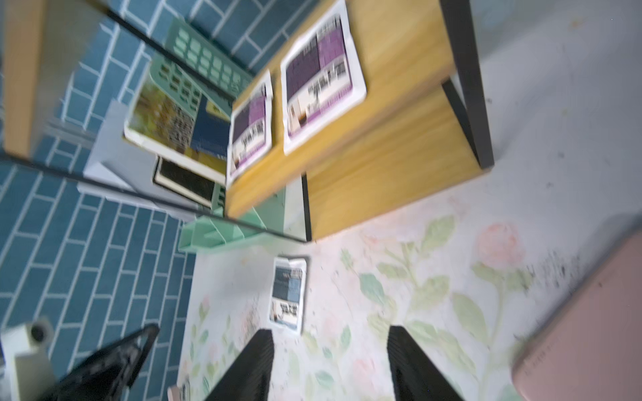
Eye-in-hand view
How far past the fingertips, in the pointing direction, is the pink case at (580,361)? 46 millimetres
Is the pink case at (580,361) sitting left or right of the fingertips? right
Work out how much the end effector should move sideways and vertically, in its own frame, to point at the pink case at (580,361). 200 millimetres right / 91 millimetres down
